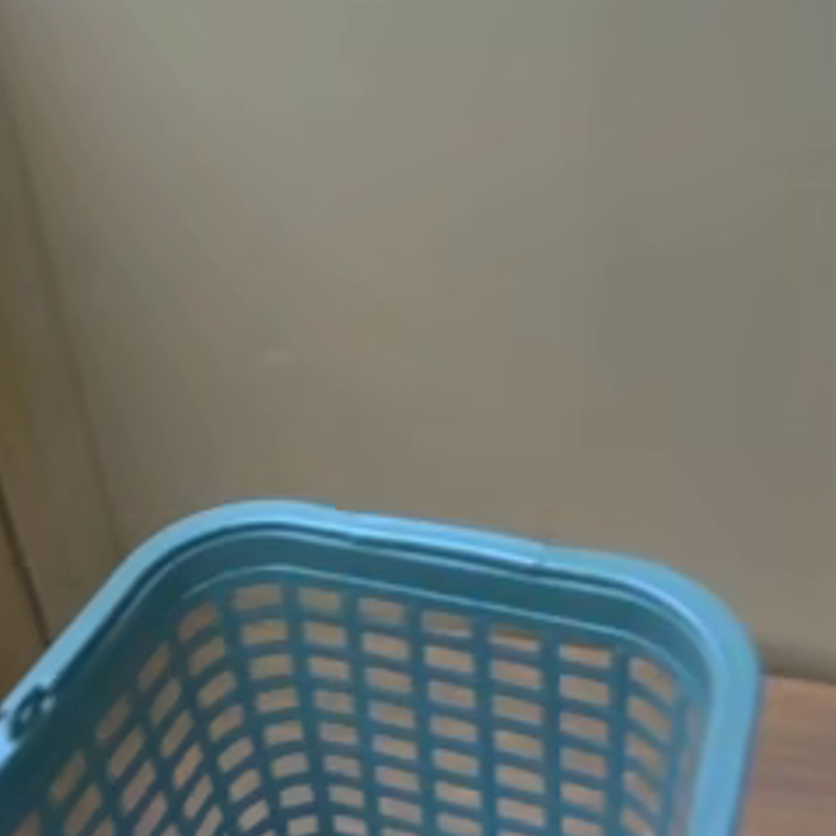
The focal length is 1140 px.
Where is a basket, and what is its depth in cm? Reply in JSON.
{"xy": [372, 722], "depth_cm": 61.6}
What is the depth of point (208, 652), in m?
0.620
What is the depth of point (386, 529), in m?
0.577
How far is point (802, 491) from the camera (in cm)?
74.4
